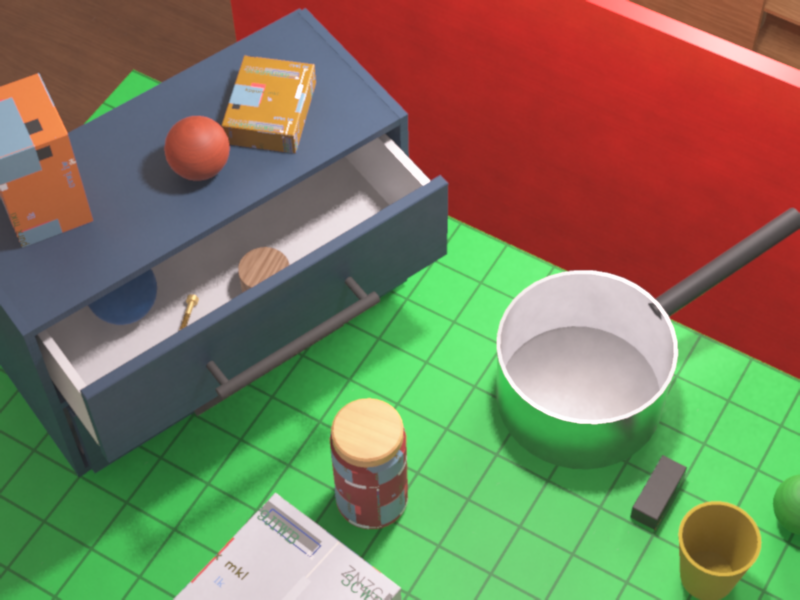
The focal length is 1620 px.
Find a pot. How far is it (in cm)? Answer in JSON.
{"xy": [600, 356], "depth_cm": 163.0}
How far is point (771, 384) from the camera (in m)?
1.613
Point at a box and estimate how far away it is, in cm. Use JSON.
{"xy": [269, 104], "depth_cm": 145.7}
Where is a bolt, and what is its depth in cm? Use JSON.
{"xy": [191, 304], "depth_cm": 150.6}
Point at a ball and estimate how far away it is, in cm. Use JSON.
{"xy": [196, 148], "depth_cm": 140.0}
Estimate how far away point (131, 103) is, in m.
1.496
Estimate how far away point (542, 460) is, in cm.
157.0
